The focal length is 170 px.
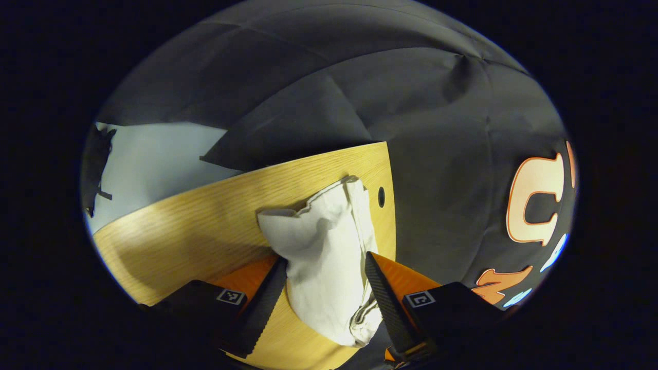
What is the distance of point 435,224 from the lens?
0.433 meters

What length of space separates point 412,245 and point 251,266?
0.562 m

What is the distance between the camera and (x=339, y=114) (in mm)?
368

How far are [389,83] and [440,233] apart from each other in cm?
50.5

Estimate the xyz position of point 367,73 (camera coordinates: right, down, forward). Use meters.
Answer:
(0.082, -0.274, 0.258)

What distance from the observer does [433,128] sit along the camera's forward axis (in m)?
0.341

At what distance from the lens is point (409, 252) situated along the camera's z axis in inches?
20.17

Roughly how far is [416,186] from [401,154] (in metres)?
0.117

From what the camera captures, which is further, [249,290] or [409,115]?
[409,115]

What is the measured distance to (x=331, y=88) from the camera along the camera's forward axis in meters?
0.302

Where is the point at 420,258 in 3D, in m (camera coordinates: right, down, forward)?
(0.337, 0.291, 0.485)

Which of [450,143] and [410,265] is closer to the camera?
[450,143]

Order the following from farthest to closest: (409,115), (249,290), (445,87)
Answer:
(409,115)
(445,87)
(249,290)

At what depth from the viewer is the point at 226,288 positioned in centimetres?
6.6

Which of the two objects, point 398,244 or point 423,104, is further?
point 398,244

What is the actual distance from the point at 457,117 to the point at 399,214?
0.388 metres

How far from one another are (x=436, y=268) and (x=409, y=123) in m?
0.565

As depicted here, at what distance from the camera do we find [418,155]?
1.357 feet

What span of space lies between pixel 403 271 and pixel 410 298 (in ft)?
0.128

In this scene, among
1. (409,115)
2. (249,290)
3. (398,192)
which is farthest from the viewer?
(398,192)

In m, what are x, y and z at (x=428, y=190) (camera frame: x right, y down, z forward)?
(0.297, 0.008, 0.427)

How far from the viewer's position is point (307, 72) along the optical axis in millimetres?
260

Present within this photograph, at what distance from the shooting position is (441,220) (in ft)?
1.363
